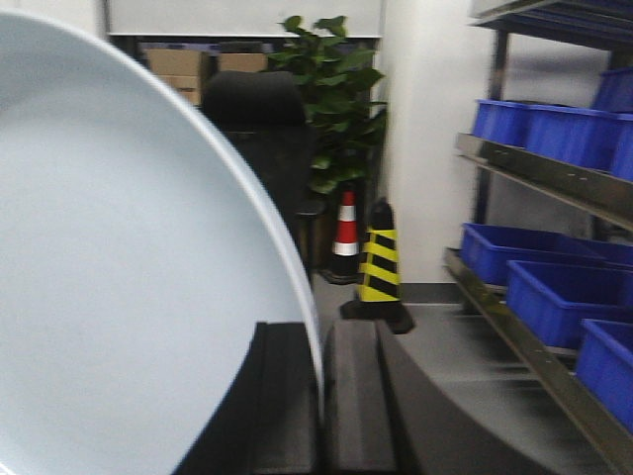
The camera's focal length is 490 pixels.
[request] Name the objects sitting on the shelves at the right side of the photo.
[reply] blue plastic bins
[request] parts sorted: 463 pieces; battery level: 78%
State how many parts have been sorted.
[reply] 463 pieces
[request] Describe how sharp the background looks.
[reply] slightly blurry
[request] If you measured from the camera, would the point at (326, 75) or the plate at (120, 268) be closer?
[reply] The plate at (120, 268).
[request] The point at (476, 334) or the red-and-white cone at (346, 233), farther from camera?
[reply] The red-and-white cone at (346, 233).
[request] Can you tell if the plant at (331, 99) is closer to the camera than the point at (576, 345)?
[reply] Nope.
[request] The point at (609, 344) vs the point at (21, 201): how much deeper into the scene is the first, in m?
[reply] 1.1 m.
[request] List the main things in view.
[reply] large pale round object, dark gripper fingers, plant, two cones, shelves, blue bins, dark chair, cardboard boxes
